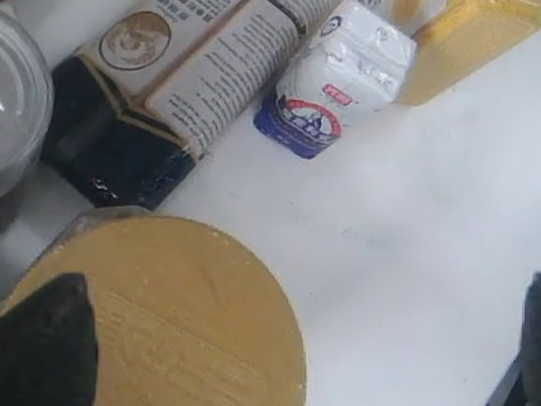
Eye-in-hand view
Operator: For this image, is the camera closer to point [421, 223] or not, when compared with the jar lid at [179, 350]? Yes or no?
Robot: No
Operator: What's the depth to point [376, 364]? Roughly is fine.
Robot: 40 cm
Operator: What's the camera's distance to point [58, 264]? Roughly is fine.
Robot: 19 cm
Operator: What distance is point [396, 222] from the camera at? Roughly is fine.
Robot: 44 cm
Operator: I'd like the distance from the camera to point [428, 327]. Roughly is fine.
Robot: 42 cm
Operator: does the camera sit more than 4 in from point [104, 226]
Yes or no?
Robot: Yes
